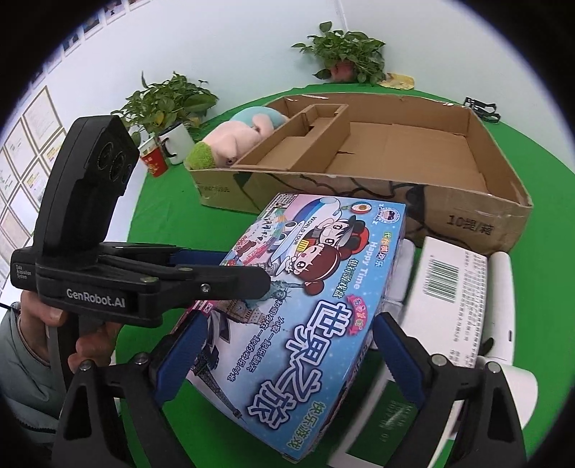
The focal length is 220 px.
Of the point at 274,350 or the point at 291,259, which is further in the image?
the point at 291,259

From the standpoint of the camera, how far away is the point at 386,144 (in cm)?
32.2

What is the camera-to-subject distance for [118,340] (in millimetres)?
197

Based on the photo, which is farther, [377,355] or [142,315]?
[377,355]

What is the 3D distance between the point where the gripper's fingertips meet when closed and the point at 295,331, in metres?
0.02

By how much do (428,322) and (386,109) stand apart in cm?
43.0

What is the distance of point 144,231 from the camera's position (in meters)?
0.34

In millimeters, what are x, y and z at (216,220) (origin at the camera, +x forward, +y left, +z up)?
(295, 102, 40)

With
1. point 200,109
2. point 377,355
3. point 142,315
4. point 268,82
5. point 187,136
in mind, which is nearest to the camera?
point 142,315

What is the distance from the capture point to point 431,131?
1.073 ft

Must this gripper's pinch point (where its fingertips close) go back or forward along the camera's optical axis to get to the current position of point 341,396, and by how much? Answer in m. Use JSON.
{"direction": "back", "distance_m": 0.040}

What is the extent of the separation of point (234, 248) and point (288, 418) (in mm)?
131

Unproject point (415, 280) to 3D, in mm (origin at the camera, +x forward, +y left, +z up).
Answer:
(135, -88, -21)

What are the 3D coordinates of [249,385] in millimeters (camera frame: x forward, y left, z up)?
(98, 21, -71)

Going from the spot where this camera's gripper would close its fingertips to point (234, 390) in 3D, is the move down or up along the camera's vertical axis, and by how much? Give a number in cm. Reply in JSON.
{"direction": "down", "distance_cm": 3.9}

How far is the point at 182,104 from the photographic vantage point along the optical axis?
0.60 metres

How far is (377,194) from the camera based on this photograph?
16.9 centimetres

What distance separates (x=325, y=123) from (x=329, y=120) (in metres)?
0.02

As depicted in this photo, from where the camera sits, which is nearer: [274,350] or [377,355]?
[274,350]

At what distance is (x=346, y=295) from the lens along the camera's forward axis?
0.12 meters

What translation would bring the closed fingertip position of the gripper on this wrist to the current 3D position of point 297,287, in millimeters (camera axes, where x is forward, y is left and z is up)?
(4, -4, 14)

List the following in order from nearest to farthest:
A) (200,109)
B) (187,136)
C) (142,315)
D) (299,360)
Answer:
(142,315) → (299,360) → (187,136) → (200,109)

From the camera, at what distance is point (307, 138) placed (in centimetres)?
29.5

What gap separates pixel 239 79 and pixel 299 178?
102.0 centimetres

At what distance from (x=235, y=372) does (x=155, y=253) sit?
0.11 metres

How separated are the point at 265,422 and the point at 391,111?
510 mm

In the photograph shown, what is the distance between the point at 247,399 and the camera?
0.306 feet
